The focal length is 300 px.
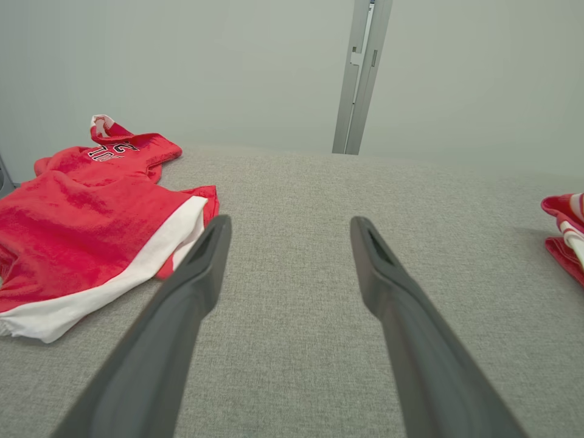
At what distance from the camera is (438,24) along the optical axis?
631 mm

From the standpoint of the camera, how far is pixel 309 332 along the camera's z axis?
0.210 metres

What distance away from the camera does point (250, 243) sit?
0.275m

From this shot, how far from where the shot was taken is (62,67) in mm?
694

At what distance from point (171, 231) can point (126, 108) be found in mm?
684

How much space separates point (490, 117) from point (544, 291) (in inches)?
25.54

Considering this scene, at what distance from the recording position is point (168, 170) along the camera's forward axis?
0.390 meters

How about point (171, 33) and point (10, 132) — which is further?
point (10, 132)

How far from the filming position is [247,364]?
191 millimetres

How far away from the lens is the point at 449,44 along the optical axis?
0.652m

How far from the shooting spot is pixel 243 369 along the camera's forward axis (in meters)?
0.189

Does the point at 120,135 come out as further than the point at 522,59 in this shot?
No

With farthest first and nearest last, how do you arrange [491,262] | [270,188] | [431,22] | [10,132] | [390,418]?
[10,132]
[431,22]
[270,188]
[491,262]
[390,418]

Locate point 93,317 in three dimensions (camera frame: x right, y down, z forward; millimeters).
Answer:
(-140, 70, 204)

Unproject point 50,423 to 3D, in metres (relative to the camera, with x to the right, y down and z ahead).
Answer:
(-0.135, 0.115, 0.156)

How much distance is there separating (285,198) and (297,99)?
0.477m

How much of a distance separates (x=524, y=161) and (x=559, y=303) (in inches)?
28.76

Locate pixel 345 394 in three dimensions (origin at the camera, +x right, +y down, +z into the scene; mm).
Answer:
(33, 107, 183)

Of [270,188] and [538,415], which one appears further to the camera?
[270,188]

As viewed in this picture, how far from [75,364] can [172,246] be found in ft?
0.326

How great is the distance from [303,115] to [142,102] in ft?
1.386

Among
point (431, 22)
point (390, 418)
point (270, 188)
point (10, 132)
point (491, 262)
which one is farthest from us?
point (10, 132)

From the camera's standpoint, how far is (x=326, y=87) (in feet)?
2.340
